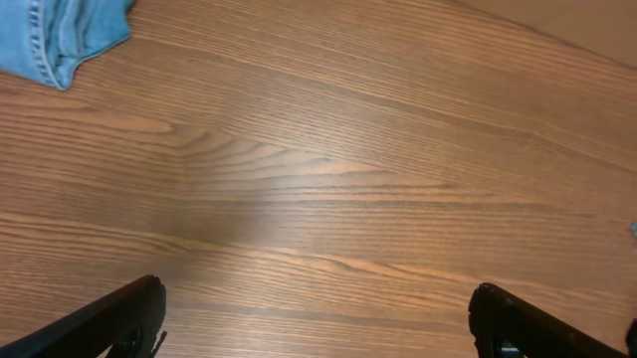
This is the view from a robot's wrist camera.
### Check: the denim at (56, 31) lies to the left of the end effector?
yes

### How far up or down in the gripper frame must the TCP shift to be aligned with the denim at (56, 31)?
up: 0.065 meters

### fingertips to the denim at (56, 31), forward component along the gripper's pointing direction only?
approx. 0.262 meters

